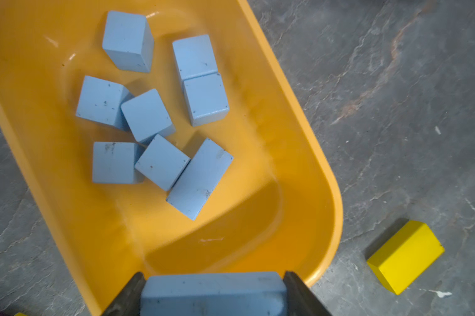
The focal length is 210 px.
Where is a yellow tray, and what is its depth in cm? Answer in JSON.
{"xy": [315, 177], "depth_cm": 14.7}
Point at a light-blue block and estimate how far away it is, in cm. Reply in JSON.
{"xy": [213, 307], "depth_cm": 8.1}
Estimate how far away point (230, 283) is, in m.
0.087
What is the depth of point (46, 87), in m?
0.173
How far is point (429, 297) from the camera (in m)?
0.204
